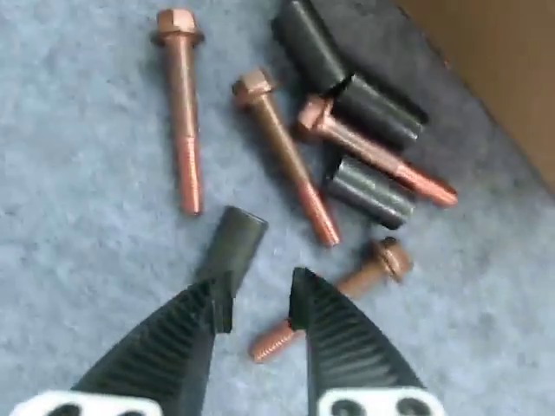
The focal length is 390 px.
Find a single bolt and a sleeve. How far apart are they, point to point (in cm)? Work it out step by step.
Single bolt: pixel (179, 107), depth ≈ 14.9 cm
Sleeve: pixel (372, 191), depth ≈ 15.1 cm
Difference in the image plane ≈ 8.0 cm
Depth difference = 15.1 − 14.9 = 0.2 cm
Straight-line distance = √(difference in the image plane² + depth difference²) = √(8.0² + 0.2²) = 8.0 cm
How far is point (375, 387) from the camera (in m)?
0.080
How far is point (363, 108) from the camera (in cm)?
15.0
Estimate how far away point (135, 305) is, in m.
0.158
